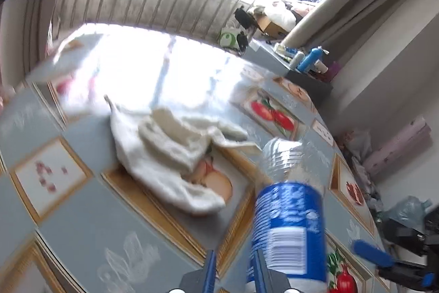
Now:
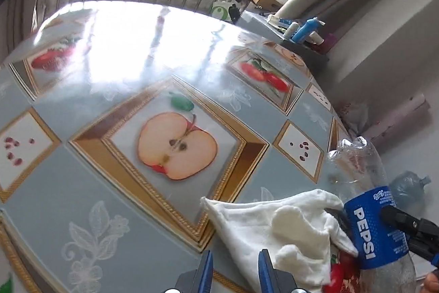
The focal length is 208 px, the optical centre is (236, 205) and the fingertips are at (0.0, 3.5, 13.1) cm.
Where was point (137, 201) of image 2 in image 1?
[165, 234]
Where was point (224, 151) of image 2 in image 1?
[238, 192]
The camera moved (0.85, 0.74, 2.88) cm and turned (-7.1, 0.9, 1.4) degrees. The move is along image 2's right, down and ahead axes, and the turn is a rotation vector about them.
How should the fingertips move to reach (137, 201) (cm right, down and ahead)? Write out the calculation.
Match in image 1: (165, 234)
Lens distortion: too large to triangulate
Depth by eye ≈ 12.7 cm
Right of the camera ≈ -6.6 cm
Down from the camera ≈ -0.3 cm
From the fingertips = (right, down, depth) - fingertips = (-6.6, -0.3, 12.7) - (0.0, 3.5, 13.1) = (-6.6, -3.8, -0.4) cm
Would the fingertips close on that exact spot? no
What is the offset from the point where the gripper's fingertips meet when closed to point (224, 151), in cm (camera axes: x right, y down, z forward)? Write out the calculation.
Match in image 1: (238, 192)
Lens distortion: too large to triangulate
Depth by eye ≈ 17.7 cm
Right of the camera = (x - centre x) × depth / focal length = (224 - 236) × 17.7 / 208 = -1.0 cm
Down from the camera = (y - centre y) × depth / focal length = (151 - 205) × 17.7 / 208 = -4.6 cm
From the fingertips = (right, down, depth) - fingertips = (-1.0, -4.6, 17.7) - (0.0, 3.5, 13.1) = (-1.0, -8.1, 4.6) cm
Would the fingertips close on that exact spot? no
